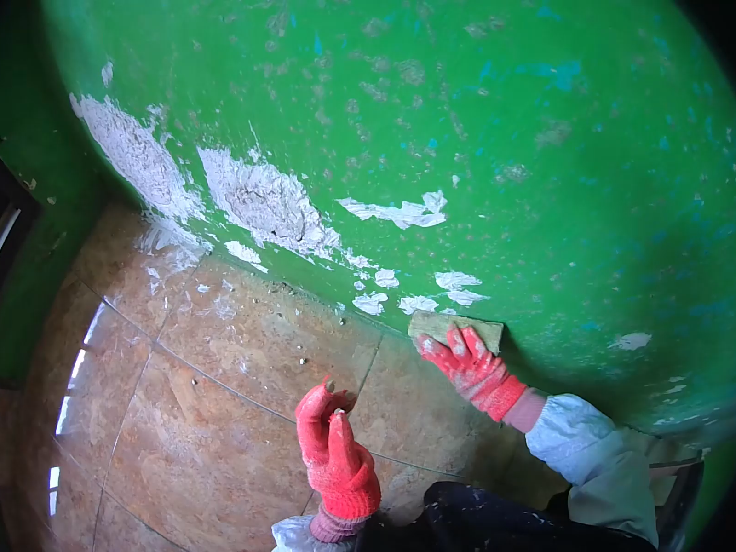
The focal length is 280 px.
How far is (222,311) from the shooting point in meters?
0.48

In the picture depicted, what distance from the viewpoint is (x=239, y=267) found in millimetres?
526

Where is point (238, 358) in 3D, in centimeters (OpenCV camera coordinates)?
(-23.4, 15.0, 46.0)

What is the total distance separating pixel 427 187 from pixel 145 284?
575 millimetres

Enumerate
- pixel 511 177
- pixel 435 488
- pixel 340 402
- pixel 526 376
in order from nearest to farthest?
pixel 511 177, pixel 340 402, pixel 435 488, pixel 526 376

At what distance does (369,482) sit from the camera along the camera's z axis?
0.20 meters

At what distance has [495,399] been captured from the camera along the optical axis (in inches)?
13.15

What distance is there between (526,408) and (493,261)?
213mm

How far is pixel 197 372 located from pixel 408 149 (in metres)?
0.49

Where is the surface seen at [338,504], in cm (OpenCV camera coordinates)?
(-2.3, 21.7, 20.4)

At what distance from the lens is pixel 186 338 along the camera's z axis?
1.467 feet

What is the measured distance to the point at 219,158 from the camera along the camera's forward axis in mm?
277

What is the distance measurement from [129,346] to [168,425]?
18.2 centimetres

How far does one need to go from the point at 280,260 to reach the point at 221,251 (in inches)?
6.50

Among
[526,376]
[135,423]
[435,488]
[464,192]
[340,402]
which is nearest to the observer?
[464,192]

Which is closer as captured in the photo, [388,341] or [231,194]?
[231,194]

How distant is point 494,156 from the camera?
174 millimetres

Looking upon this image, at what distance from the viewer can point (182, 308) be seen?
466 mm

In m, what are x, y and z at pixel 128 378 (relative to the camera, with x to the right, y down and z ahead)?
(-0.471, 0.204, 0.382)

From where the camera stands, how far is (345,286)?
1.496 feet

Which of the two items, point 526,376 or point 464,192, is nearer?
point 464,192

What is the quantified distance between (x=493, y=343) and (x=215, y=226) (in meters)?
0.47

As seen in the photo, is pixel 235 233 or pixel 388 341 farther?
pixel 388 341
